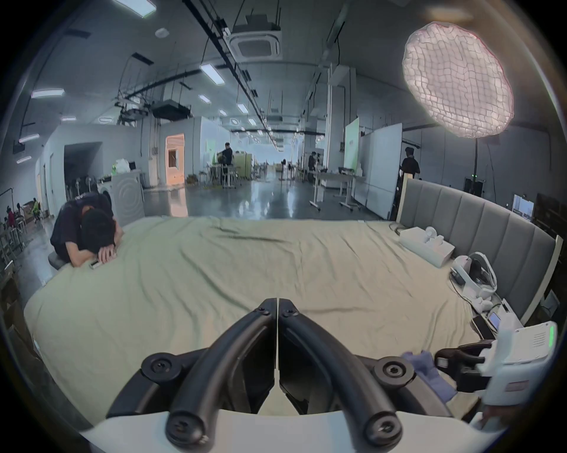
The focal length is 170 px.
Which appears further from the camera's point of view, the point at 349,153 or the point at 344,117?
the point at 344,117

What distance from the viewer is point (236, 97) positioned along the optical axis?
215.50 inches

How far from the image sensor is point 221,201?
363.7 cm

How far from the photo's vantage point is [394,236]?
85.1cm

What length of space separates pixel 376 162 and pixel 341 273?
11.083ft

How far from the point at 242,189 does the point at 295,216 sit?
2.817 m

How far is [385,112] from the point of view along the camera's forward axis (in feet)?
16.386

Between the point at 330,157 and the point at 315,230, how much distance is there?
545.2 centimetres

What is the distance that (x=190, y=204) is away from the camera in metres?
3.382

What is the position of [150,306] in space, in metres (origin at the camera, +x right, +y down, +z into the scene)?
(-0.351, 0.210, 0.319)

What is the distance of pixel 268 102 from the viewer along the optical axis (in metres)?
6.165

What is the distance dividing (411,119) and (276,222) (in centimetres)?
825.4

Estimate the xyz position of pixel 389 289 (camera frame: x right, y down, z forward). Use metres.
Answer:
(0.342, 0.200, 0.448)

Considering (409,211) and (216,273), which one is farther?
(409,211)

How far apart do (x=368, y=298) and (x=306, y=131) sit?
738.8 centimetres

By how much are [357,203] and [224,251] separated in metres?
4.068

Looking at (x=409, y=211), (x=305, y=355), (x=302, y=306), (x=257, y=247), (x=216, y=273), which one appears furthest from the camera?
(x=409, y=211)

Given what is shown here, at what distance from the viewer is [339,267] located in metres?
0.569

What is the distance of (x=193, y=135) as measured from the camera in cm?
563.3

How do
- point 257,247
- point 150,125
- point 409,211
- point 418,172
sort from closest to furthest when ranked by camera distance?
point 257,247, point 409,211, point 418,172, point 150,125

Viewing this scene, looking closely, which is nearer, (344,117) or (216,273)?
(216,273)

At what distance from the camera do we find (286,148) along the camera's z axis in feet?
21.494

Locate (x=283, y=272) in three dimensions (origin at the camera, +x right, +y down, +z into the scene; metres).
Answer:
(-0.002, 0.148, 0.531)
